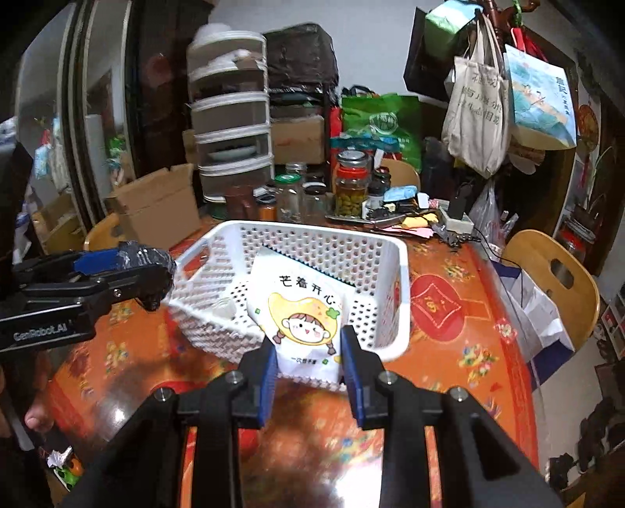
the depth at the white cartoon packet located at column 301, row 317, in centimetres? Round it. Just the number.
=> 12
The spot at column 429, row 99 or the spot at column 310, row 185, farther from camera?
=> spot at column 429, row 99
Say the depth of the spot at column 319, row 308. Give it in centimetres. Round it. Just the number.
=> 13
Depth of the spot at column 259, row 458 from the viewer, in centimetres? Round it. Just the number.
=> 21
Estimate the distance from the camera to the spot at column 388, row 140. Give it in centimetres. Round it. Just the number.
=> 90
Which would the camera see as farther away: the spot at column 308, row 203 or the spot at column 315, row 146?
=> spot at column 315, row 146
Using depth, how far is the spot at column 259, row 458 from the white cartoon packet located at column 301, row 317, in centimetres? Round it. Just the number.
=> 22
